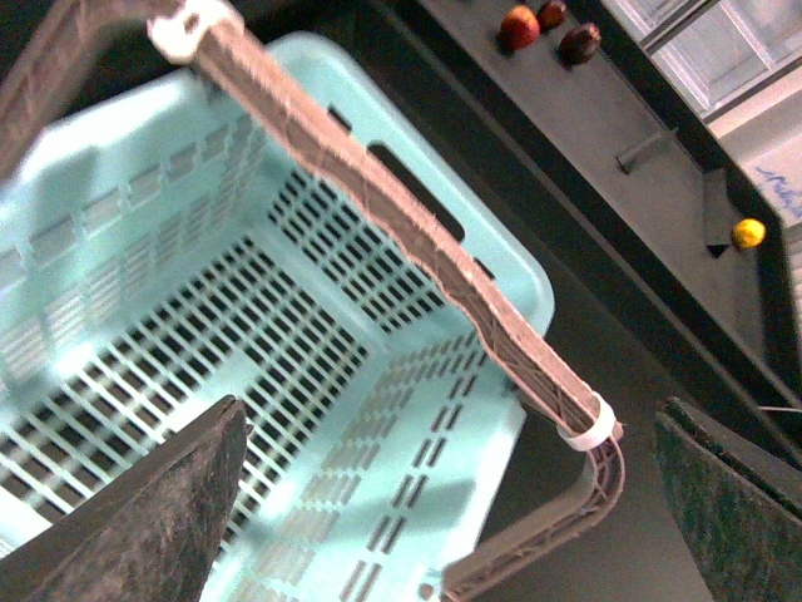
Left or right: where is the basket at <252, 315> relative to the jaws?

Left

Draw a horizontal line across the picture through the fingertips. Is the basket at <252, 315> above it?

Yes

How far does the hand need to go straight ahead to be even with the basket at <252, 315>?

31.7 cm

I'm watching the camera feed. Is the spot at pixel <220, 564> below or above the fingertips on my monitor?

Below

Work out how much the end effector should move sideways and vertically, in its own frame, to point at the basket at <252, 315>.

Left: 14.5 cm; down: 16.7 cm

